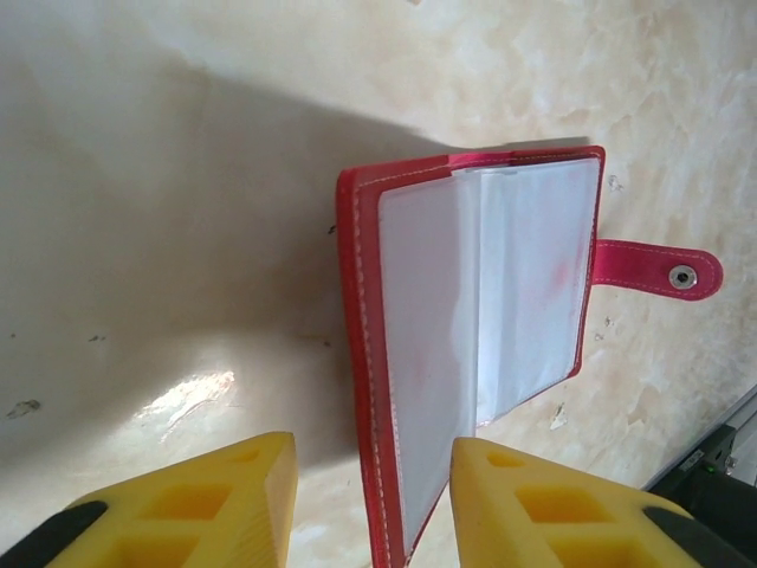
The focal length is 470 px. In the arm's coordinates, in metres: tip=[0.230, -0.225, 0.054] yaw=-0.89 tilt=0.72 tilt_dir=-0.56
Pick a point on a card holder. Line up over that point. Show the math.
Card holder: pixel (473, 343)
Going straight down, the gripper lands at: (369, 454)
Error right in the picture ≈ 0.059 m
Error up in the picture ≈ 0.003 m
Picture right, in the arm's axes = (cos(yaw), sin(yaw)) = (cos(-0.89), sin(-0.89)) = (0.629, -0.777)
Picture up, in the arm's axes = (-sin(yaw), cos(yaw)) = (0.777, 0.629)
Move = error right × picture right + error up × picture up = 0.059 × (0.629, -0.777) + 0.003 × (0.777, 0.629) = (0.039, -0.044) m
Target = tip + move = (0.230, -0.225) + (0.039, -0.044) = (0.269, -0.269) m
Distance to move = √(0.039² + (-0.044)²) = 0.059 m
Lined up before moving (within 0.02 m)? 0.059 ≥ 0.02, so no
